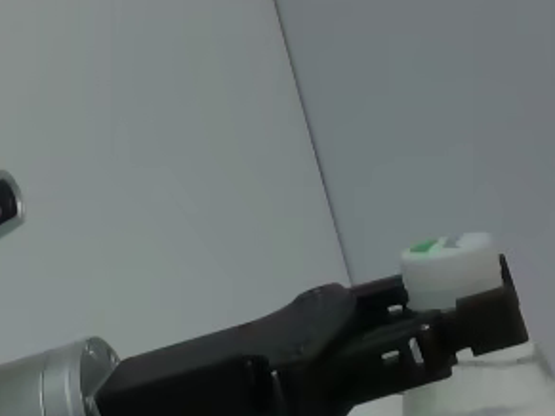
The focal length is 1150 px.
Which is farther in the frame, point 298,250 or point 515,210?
point 298,250

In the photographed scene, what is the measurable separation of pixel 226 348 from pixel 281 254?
0.50 metres

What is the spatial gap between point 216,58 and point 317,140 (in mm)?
105

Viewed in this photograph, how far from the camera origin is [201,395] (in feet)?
1.36

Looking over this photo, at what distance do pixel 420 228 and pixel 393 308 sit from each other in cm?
43.7

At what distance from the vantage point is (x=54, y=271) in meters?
0.83

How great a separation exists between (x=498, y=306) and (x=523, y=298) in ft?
1.28

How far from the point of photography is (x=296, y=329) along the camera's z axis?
418 mm

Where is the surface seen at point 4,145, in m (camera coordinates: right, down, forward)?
(-0.195, -0.045, 0.817)

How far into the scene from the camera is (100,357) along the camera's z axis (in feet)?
1.47

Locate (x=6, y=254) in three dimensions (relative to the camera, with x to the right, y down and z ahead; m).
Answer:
(-0.194, 0.033, 0.816)

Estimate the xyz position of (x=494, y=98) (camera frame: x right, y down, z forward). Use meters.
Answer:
(0.133, -0.067, 0.733)

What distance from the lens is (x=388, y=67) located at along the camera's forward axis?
817 mm

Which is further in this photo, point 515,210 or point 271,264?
point 271,264

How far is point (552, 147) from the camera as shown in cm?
70.2

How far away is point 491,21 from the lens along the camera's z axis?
0.71m

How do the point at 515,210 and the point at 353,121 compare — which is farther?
the point at 353,121

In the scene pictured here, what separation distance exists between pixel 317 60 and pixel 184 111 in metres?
0.11

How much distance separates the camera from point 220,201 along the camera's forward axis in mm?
898

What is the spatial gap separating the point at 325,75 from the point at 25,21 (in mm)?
228

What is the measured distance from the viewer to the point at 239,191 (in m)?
0.91
